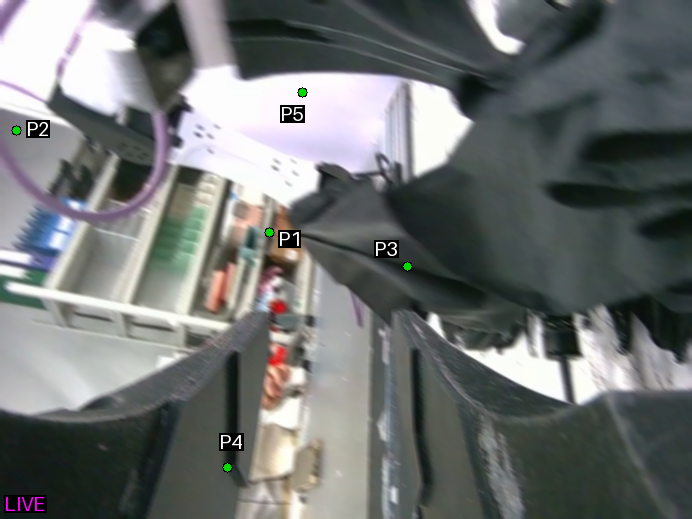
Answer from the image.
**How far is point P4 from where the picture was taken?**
about 9.4 cm

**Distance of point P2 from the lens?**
about 260.0 cm

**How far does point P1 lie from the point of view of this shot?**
about 249.1 cm

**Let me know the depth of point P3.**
about 19.5 cm

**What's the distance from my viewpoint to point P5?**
about 82.8 cm

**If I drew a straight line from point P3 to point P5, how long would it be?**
about 72.5 cm

